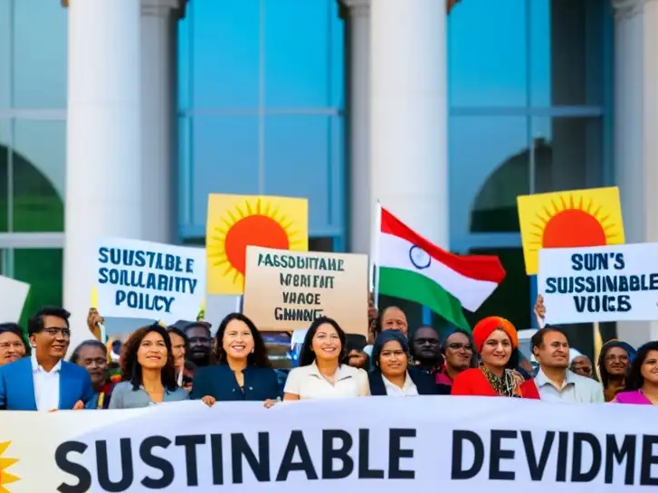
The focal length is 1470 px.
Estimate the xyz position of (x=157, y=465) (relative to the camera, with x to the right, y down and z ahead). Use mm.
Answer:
(-1016, 1301, 8736)

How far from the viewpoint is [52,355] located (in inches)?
375

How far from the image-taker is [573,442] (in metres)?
8.82

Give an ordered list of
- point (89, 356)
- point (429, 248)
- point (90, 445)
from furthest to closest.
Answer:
point (429, 248) > point (89, 356) > point (90, 445)

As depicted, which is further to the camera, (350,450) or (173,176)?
(173,176)

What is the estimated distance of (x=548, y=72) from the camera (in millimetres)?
23223

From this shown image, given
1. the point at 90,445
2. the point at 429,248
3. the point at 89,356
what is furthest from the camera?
the point at 429,248

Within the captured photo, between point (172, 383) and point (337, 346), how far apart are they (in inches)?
41.5

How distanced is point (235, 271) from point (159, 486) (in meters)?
5.52

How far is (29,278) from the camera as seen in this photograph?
75.9ft

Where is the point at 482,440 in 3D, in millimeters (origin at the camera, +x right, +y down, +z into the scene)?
(912, 1154, 8794)

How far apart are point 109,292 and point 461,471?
4.42 metres

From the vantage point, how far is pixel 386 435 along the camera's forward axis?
28.8 feet

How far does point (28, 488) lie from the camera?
8672 mm

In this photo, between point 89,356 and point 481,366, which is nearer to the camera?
point 481,366

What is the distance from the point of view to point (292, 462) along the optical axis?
878cm

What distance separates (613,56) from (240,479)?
15.7 meters

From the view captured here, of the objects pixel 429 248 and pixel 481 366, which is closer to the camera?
pixel 481 366

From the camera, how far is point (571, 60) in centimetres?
2333

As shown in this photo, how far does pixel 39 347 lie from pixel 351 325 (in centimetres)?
303

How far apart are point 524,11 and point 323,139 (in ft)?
12.4

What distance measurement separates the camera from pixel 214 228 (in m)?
14.1

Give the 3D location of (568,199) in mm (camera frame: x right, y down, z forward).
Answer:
(2251, -443, 13896)
